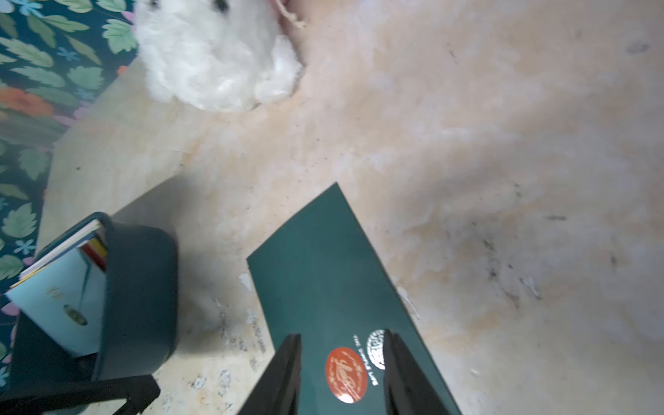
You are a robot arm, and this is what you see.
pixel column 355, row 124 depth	7.8 inches
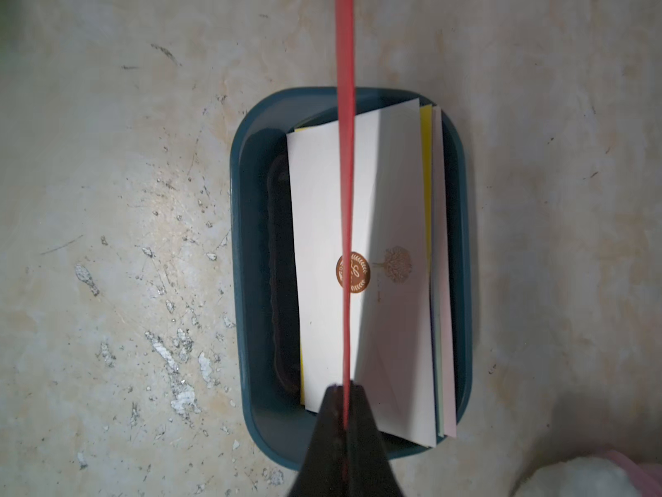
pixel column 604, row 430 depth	12.0 inches
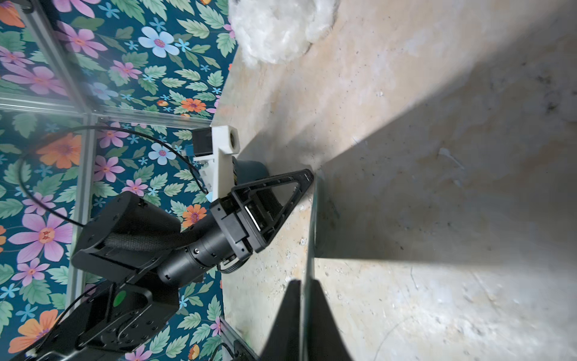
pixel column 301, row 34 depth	9.4 inches
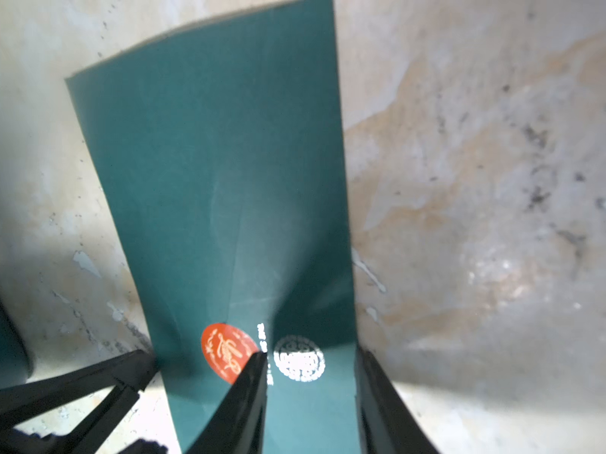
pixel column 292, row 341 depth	3.9 inches
